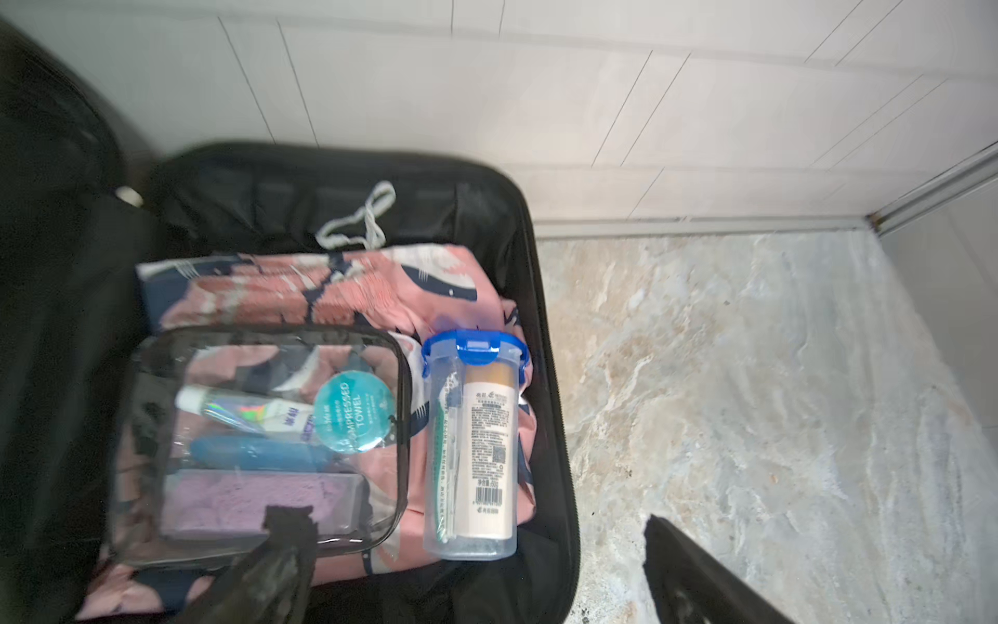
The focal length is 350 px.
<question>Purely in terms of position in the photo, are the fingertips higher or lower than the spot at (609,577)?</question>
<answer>higher</answer>
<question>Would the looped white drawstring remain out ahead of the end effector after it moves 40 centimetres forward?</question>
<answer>no</answer>
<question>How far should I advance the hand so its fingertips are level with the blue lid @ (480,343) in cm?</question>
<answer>16.8</answer>
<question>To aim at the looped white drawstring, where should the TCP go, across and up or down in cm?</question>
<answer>left by 9.3 / up by 4.0</answer>
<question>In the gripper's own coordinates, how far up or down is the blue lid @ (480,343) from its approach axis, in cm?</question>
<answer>down by 3.9</answer>
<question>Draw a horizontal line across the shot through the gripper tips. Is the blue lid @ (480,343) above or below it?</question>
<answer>above</answer>
